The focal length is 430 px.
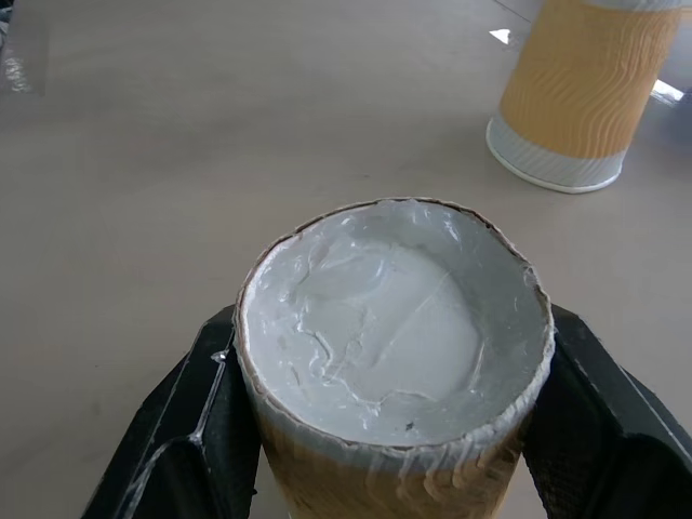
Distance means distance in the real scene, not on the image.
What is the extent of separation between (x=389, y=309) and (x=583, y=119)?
16.1cm

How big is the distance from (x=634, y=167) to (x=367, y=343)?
22.1cm

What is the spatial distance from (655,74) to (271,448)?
211 mm

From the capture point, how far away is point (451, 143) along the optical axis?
23.8 centimetres

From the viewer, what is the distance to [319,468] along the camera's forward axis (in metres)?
0.06

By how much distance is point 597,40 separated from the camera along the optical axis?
0.17 m

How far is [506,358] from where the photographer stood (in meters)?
0.07

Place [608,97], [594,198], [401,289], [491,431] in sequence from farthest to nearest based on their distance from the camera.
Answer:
[594,198]
[608,97]
[401,289]
[491,431]

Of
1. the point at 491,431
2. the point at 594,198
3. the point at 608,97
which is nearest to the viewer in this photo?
the point at 491,431

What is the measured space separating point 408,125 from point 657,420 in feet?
0.70

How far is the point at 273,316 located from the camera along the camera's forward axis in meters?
0.08

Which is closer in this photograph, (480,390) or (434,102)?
(480,390)

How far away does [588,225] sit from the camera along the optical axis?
0.20 m

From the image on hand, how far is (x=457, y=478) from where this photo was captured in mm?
61

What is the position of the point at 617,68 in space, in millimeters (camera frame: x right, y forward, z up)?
(112, 167, 77)

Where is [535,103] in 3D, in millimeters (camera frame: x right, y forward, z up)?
(92, 197, 74)

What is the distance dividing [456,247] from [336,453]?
0.04 metres

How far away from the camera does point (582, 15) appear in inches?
6.49

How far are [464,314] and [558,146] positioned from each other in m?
0.16

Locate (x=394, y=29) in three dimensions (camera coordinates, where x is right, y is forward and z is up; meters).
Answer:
(0.043, 0.325, 0.178)

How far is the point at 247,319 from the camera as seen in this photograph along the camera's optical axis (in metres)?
0.07

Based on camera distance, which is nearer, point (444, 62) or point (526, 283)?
point (526, 283)
